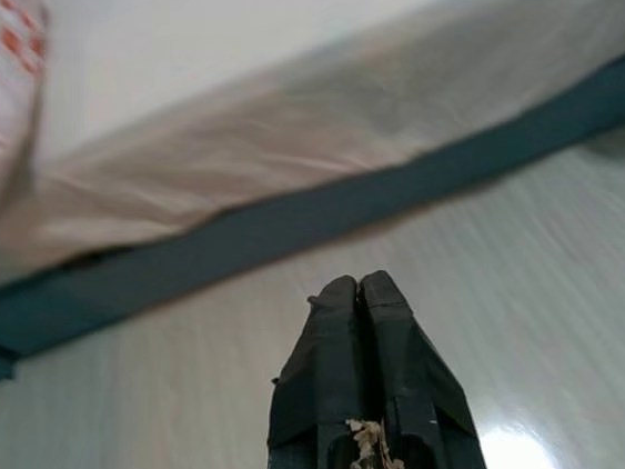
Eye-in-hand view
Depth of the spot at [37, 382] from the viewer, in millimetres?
942 mm
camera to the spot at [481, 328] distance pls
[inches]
29.3 in
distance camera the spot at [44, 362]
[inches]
38.0 in
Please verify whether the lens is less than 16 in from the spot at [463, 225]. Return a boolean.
False
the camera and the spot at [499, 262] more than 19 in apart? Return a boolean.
True
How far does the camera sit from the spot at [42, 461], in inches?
33.2 in
